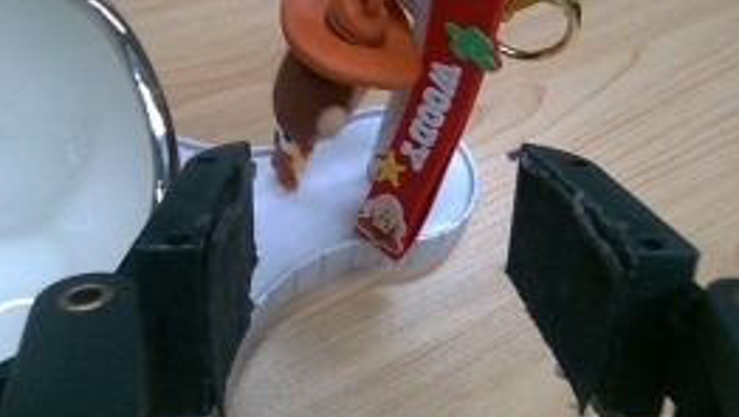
From the camera, how far is the white stand at (334, 229)?
=> 20 cm
distance from camera to the orange-hatted figurine at (339, 57)?
=> 14 cm
Is the red keychain strap at (430, 88) more in the foreground than the surface at (523, 139)? Return a boolean.
=> true
I'd like the distance from the camera to the surface at (35, 243).
=> 17 cm
What's the range from the camera to the surface at (351, 198)?
=> 20 cm
Tell me whether the surface at (644, 226) is closer to the camera than the surface at (176, 9). Return a boolean.
=> true
